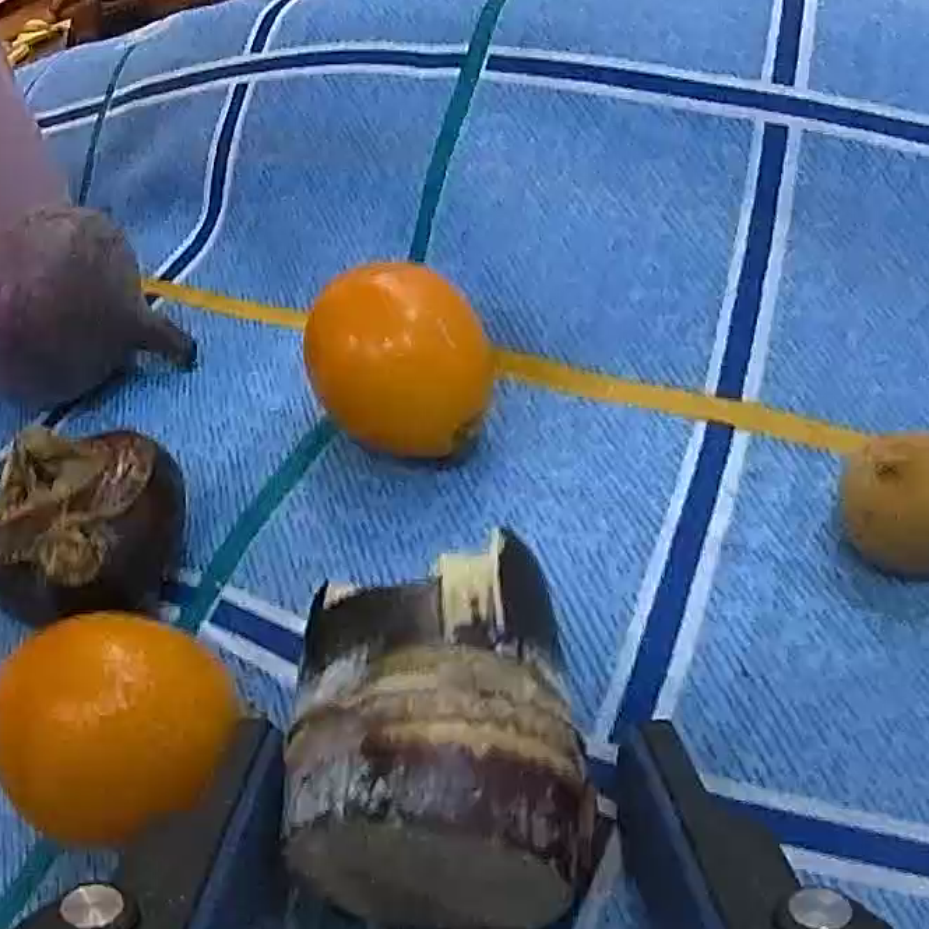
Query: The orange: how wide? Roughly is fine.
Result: About 4 centimeters, judging by the image.
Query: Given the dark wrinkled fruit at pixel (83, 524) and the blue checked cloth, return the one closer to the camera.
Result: I'd say the dark wrinkled fruit.
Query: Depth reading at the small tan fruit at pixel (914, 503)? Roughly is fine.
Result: Depth: 13 centimeters.
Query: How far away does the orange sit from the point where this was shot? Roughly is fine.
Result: The camera is 16 centimeters from the orange.
